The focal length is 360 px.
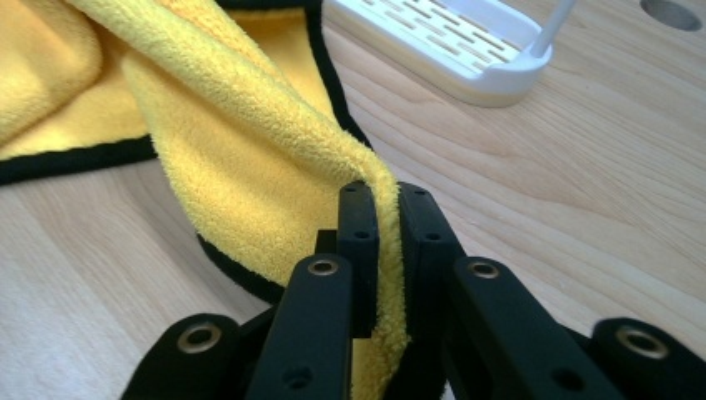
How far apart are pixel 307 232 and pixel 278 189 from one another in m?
0.017

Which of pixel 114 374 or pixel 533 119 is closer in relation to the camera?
pixel 114 374

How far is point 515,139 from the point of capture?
0.188 m

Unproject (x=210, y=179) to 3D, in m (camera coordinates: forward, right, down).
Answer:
(0.108, -0.042, -0.006)

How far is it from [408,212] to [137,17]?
0.098 meters

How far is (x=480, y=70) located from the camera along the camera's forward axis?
0.630 ft

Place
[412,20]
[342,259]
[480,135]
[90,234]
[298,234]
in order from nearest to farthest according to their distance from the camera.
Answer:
[342,259] < [298,234] < [90,234] < [480,135] < [412,20]

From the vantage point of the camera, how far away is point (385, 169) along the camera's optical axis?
0.108 m

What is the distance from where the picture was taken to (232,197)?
0.348ft

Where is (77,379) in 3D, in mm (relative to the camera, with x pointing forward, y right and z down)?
(108, -83, 54)

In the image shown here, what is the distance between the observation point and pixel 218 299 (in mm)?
125

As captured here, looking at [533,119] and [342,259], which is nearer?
[342,259]

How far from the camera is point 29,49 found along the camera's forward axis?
157 millimetres

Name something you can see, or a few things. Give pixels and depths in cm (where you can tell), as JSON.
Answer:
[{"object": "yellow cloth", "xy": [232, 125]}, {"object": "stand", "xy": [450, 32], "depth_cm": 21.5}]

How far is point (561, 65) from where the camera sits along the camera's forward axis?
233 mm

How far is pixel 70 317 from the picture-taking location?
0.384 ft

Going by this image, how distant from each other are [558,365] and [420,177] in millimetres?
124

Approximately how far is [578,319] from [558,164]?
0.263ft
